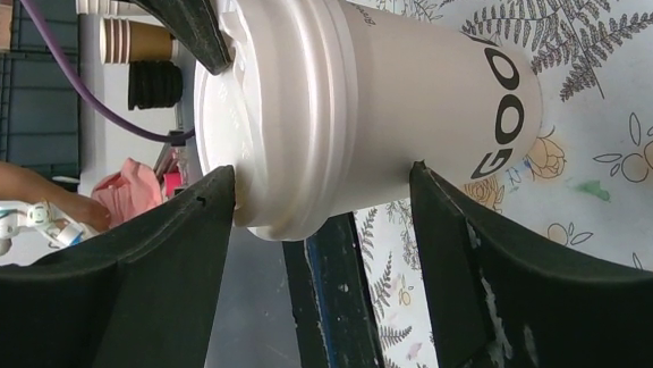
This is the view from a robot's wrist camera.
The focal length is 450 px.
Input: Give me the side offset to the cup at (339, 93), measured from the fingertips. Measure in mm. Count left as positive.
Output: -4
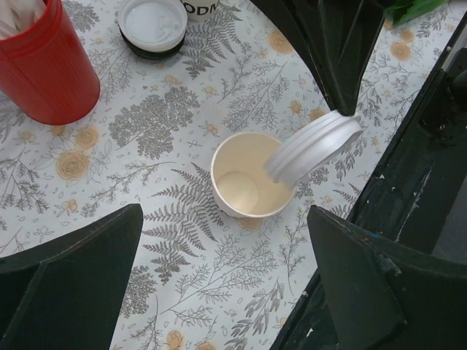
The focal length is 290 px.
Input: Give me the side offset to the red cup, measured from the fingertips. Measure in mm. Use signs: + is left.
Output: 185
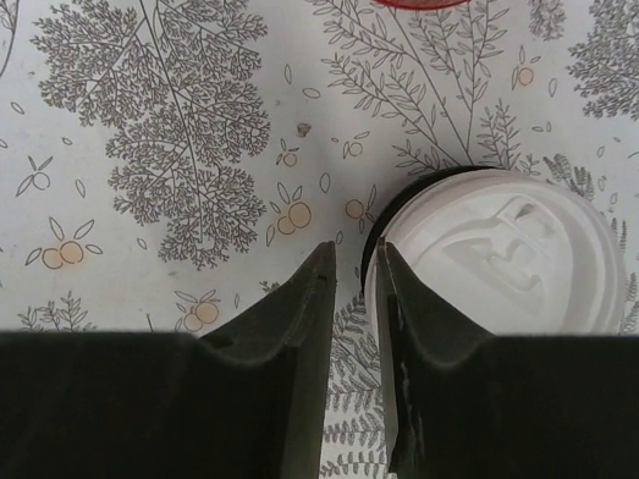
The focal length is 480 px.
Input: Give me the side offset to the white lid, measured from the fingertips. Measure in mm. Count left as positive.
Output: -56
